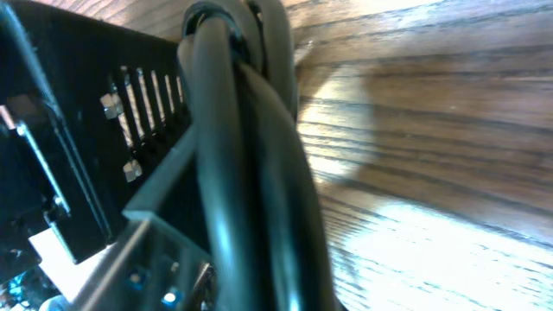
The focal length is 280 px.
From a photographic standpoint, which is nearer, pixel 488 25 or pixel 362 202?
pixel 488 25

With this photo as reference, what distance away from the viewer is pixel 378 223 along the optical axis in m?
0.110

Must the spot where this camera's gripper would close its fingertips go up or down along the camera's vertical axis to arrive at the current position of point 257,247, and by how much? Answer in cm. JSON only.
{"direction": "up", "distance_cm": 1.7}

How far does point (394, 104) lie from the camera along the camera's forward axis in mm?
95

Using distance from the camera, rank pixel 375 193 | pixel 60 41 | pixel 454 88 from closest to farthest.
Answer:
1. pixel 60 41
2. pixel 454 88
3. pixel 375 193

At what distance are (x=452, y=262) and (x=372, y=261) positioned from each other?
29mm

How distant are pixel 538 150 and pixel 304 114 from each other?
0.242 ft

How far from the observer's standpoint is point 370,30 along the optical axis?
0.093 meters

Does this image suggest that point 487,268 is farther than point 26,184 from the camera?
Yes

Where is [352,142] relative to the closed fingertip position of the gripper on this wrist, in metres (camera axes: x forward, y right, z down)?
(0.013, 0.030, -0.039)

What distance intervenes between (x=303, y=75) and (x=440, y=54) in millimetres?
48

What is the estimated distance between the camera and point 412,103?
91 millimetres

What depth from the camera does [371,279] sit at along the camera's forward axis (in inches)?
4.65

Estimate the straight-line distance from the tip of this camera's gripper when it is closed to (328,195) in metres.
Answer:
0.039

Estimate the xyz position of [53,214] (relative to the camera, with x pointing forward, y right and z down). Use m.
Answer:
(0.071, -0.057, 0.016)

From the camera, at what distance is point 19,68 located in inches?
2.49

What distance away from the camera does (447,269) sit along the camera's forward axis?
0.098 metres

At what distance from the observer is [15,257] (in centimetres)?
7.1

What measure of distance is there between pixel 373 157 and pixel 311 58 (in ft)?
0.147

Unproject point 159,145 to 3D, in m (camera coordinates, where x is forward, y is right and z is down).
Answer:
(0.099, -0.041, -0.003)

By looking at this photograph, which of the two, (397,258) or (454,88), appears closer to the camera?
(454,88)

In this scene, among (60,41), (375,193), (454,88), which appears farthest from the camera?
(375,193)

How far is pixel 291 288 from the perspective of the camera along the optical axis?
0.051 m

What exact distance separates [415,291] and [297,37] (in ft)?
0.357

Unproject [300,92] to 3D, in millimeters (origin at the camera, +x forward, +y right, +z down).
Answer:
(115, 11, -25)

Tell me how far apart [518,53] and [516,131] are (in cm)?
2.1

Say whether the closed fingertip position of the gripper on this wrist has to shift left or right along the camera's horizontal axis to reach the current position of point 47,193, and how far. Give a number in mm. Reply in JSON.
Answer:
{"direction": "left", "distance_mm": 57}
